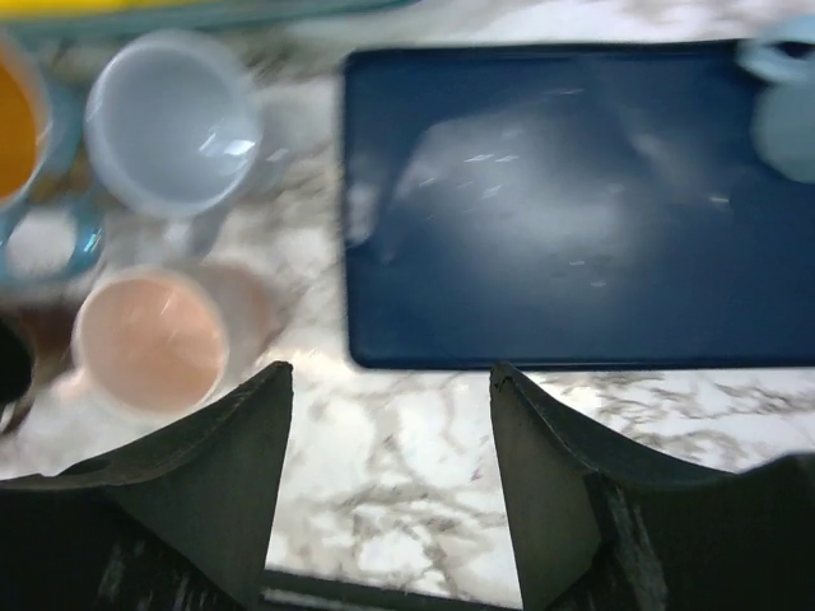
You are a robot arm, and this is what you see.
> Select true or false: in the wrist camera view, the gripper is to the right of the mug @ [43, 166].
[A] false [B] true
[B]
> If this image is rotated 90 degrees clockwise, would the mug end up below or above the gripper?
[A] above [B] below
[A]
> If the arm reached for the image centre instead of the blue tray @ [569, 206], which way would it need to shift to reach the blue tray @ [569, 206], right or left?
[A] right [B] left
[A]
